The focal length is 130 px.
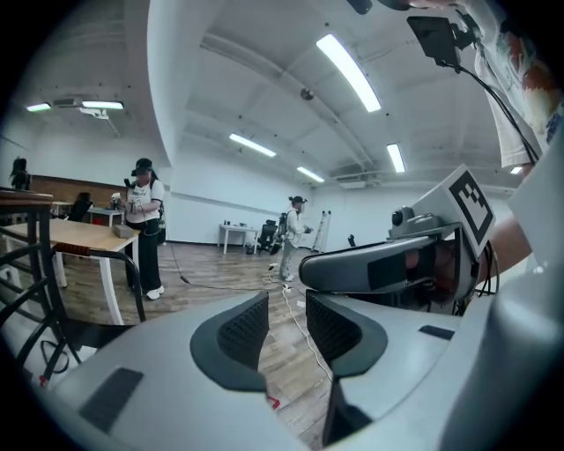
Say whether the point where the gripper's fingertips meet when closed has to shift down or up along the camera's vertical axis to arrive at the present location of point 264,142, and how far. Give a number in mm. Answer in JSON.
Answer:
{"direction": "up", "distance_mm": 2417}

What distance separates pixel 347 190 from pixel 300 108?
3.593 meters

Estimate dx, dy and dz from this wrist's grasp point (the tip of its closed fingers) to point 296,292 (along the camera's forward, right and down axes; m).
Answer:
(1.917, 0.156, 1.002)

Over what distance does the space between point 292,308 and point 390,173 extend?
178.49 inches

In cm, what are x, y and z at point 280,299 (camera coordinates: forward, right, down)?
(175.3, -8.0, 102.4)

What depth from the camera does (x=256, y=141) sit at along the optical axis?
3338mm

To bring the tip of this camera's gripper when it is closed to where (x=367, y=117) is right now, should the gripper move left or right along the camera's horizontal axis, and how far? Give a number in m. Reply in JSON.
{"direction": "right", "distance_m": 1.722}

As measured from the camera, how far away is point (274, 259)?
372.6cm

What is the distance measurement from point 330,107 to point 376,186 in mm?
3165

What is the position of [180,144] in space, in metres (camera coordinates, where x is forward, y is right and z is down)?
(2.878, -3.044, -2.359)

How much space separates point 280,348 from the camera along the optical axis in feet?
3.010

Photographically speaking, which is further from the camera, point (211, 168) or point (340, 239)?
point (340, 239)

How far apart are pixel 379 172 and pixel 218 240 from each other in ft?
17.605

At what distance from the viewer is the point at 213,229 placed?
3.922 meters

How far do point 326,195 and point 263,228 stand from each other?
332.2 centimetres

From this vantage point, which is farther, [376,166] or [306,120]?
[376,166]

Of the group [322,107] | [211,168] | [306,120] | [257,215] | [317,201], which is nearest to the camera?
[322,107]

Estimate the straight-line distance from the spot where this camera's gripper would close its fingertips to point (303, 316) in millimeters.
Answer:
1677

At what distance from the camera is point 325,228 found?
18.107 feet

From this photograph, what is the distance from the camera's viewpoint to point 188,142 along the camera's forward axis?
9.852ft

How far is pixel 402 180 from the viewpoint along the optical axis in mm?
3135

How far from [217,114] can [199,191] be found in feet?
7.137

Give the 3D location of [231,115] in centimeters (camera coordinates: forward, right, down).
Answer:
(251.5, -131.3, -265.9)

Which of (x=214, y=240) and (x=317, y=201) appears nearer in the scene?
(x=214, y=240)

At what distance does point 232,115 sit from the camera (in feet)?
8.280

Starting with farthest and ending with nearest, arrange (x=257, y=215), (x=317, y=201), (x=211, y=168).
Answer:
(x=317, y=201) > (x=257, y=215) > (x=211, y=168)

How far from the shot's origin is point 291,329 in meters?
1.173
